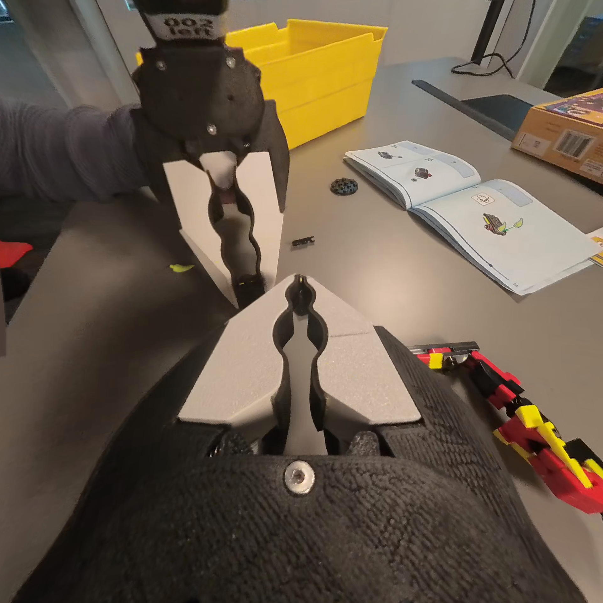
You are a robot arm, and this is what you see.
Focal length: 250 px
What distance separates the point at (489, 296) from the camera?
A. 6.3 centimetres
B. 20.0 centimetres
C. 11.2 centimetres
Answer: B
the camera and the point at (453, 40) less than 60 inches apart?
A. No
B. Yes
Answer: A
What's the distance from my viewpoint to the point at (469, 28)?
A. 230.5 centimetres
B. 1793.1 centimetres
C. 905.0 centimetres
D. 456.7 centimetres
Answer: A
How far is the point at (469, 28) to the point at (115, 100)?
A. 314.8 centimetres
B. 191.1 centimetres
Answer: A
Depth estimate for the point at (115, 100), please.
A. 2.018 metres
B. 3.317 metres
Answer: A
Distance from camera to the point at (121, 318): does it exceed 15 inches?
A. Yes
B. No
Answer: B
